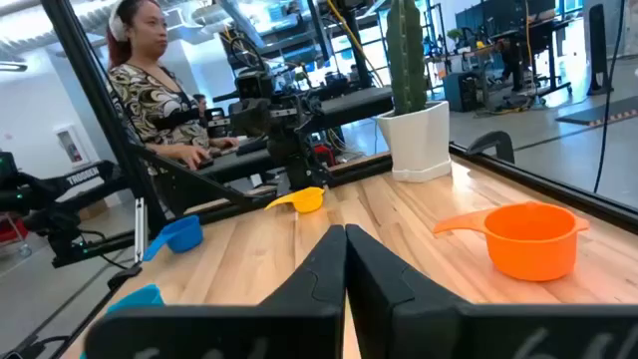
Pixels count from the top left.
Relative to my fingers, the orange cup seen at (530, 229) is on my right.
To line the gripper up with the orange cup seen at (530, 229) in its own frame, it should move 9.2 in right and 4.9 in down.
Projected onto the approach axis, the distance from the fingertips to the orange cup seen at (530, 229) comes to 9.0 in.
